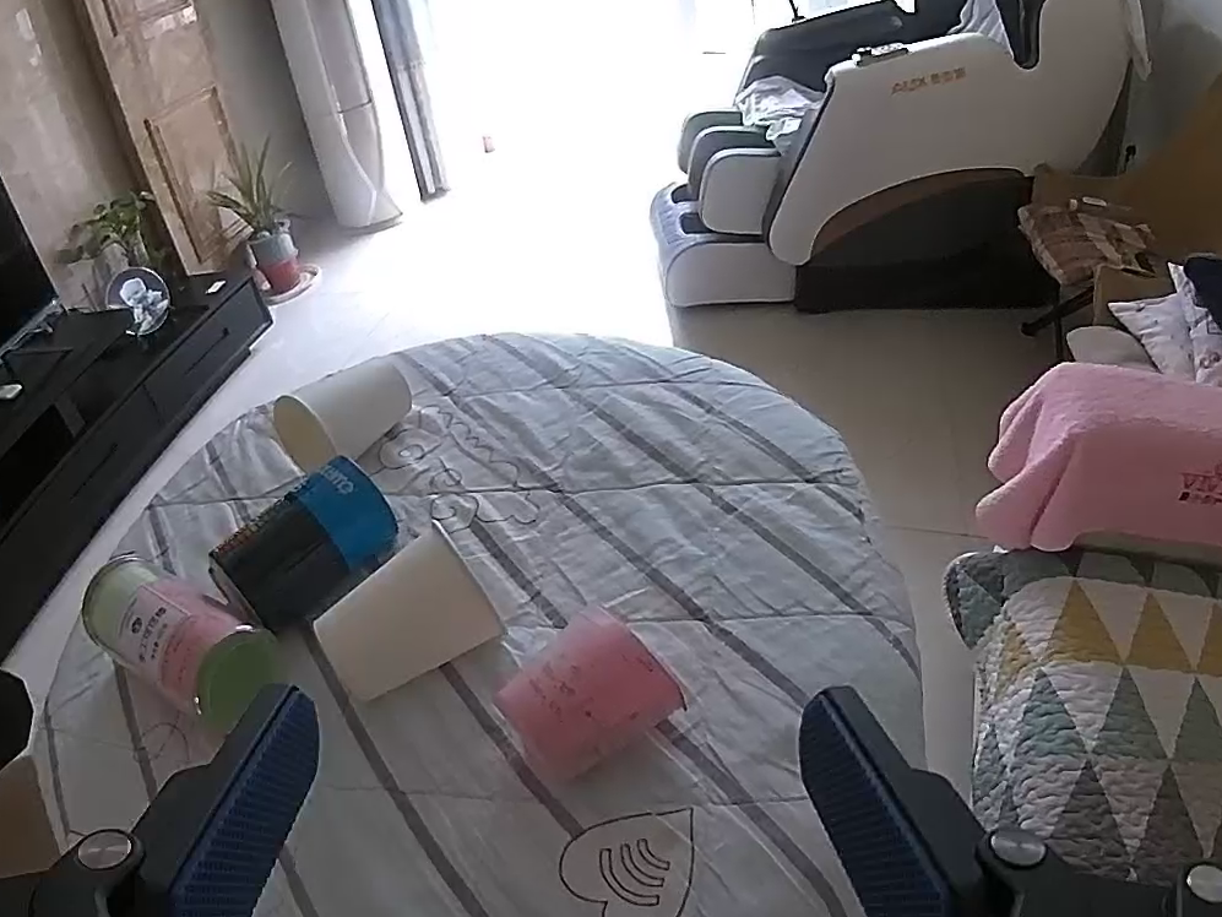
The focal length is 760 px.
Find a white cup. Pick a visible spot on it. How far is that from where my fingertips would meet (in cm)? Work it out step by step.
Where the fingertips would meet: pixel (561, 711), depth ~ 12.9 cm
White cup: pixel (422, 611), depth ~ 38.0 cm
Ahead = object depth - fingertip depth = 38.0 - 12.9 = 25.1 cm
Right of the fingertips ~ -6.9 cm
Down from the fingertips ~ 1.9 cm
Straight-line distance = sqrt(ahead**2 + right**2 + down**2) = sqrt(25.1**2 + (-6.9)**2 + 1.9**2) = 26.1 cm
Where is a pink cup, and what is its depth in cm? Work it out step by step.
Position in the image: (599, 688)
Opposite edges: (518, 734), (648, 648)
Apparent size = sqrt((648 - 518)**2 + (734 - 648)**2) = 156 px
Actual size ~ 7.0 cm
Depth = focal length * actual size / apparent size = 760 * 7.0 / 156 = 34.1 cm
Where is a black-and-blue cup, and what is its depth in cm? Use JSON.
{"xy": [293, 560], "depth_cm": 42.5}
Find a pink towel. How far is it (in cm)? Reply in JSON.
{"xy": [1123, 450], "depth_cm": 66.5}
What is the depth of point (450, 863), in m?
0.325
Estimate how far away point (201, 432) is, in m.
1.909
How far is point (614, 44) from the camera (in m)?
2.662
